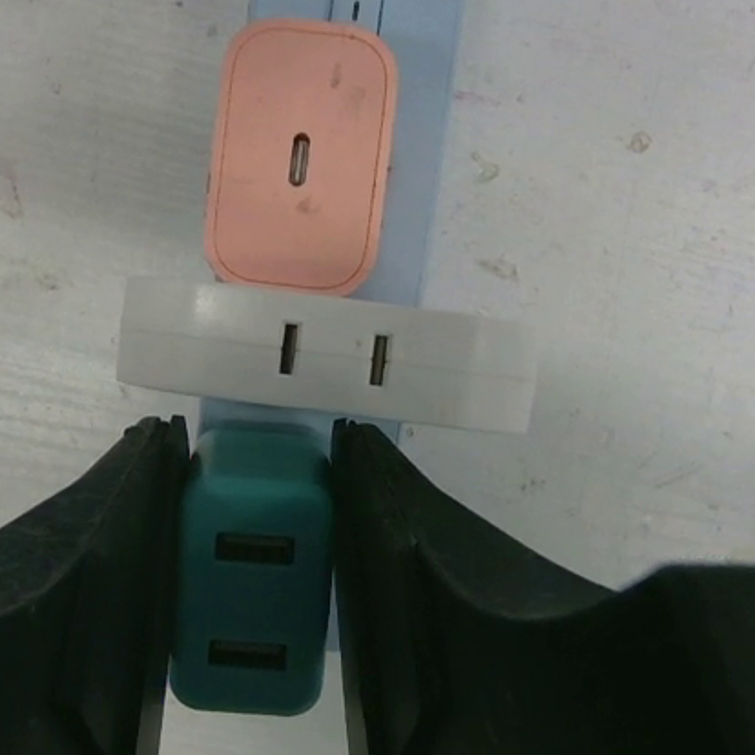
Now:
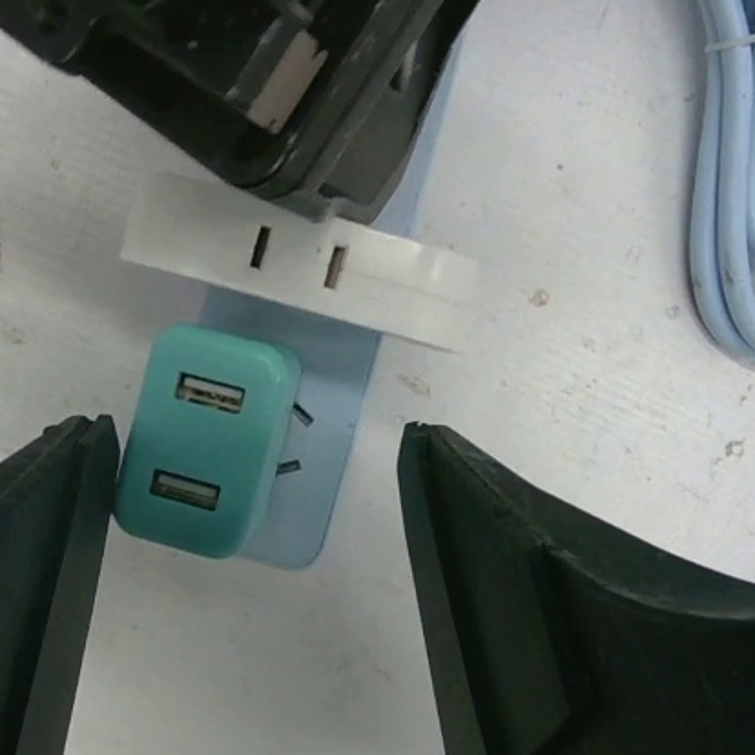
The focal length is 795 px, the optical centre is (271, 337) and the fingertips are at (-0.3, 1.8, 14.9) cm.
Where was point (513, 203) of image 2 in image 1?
[592, 31]
